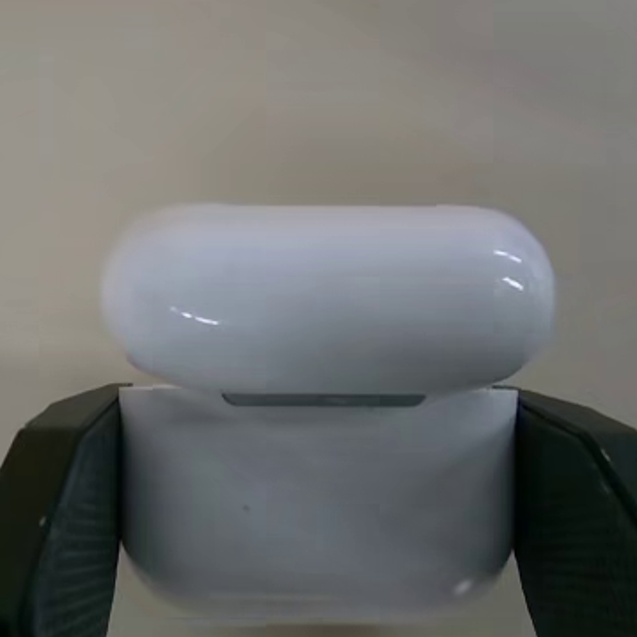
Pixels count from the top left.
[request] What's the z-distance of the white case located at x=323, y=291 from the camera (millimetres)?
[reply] about 71 mm
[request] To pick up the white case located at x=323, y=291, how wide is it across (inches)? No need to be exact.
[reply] about 2 in
